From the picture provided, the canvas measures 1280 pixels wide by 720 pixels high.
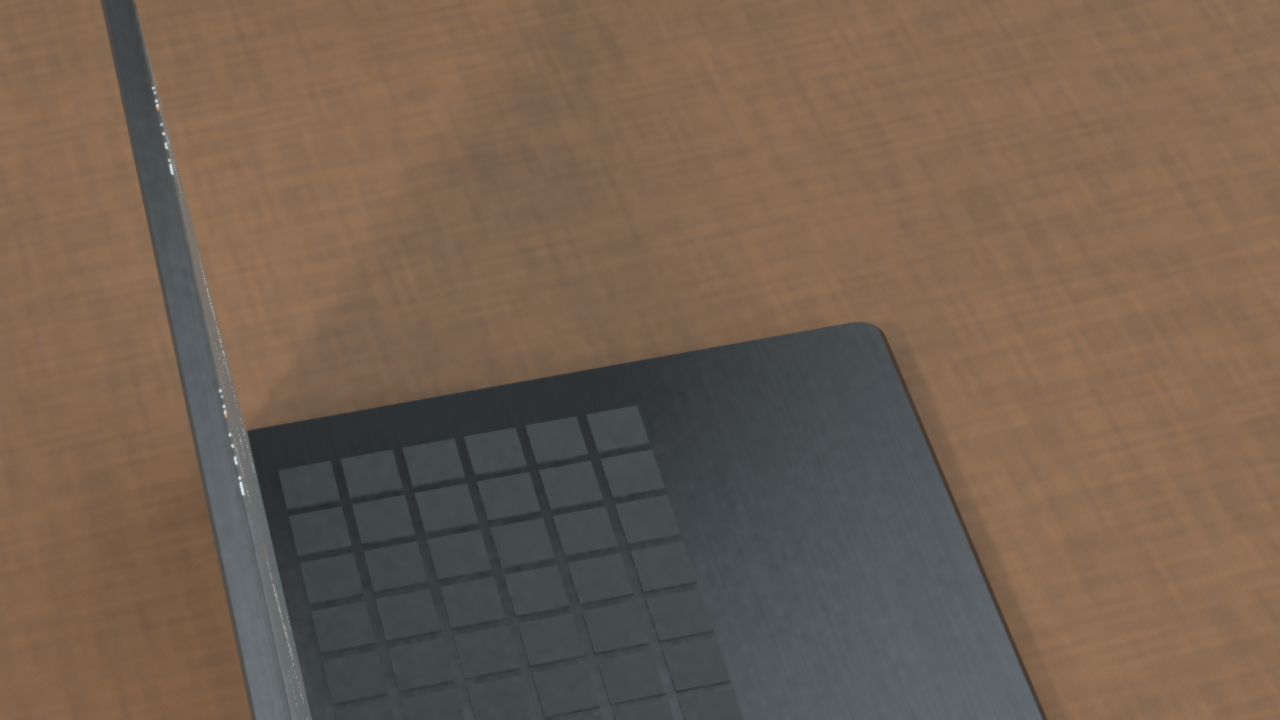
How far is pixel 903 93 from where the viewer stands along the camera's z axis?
45.10 inches

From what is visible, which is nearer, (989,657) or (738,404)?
(989,657)

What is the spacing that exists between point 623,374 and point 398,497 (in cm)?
8.5

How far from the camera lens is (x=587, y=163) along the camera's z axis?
1121 millimetres

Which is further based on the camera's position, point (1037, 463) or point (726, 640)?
point (1037, 463)

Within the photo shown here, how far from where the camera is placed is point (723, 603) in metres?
0.970

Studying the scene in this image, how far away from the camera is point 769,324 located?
106.7 cm

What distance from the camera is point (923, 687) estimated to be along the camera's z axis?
948mm

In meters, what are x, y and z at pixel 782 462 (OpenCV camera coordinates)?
(0.043, 0.031, 1.009)

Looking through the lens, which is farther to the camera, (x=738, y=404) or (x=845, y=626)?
(x=738, y=404)

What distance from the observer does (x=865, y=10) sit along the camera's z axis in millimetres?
1177

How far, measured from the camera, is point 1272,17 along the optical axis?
3.849 ft

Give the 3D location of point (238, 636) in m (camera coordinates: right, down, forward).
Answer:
(-0.087, 0.060, 0.723)

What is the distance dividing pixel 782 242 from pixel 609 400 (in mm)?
101

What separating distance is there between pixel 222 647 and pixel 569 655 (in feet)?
0.339

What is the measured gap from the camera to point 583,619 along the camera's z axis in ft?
3.170

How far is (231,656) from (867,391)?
21.1 centimetres

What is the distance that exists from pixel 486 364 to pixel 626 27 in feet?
0.559

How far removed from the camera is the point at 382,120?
113.7cm

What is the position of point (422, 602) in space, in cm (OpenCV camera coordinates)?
(-6.3, 7.0, 97.0)

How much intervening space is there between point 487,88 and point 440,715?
28.3cm
